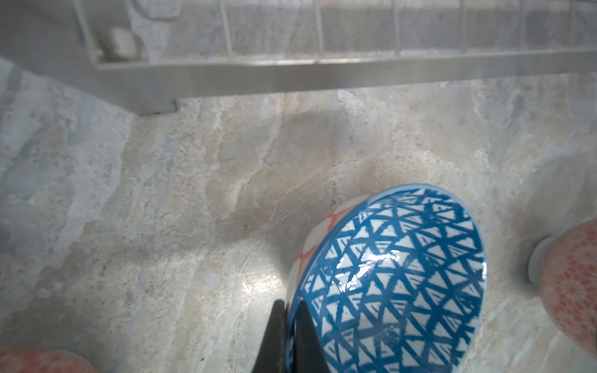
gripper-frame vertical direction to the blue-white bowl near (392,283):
Down.
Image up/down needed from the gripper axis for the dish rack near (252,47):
Up.
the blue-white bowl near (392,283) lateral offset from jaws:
2.7 in to the right.
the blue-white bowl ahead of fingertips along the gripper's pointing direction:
1.5 in.
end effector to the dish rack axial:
3.2 in.
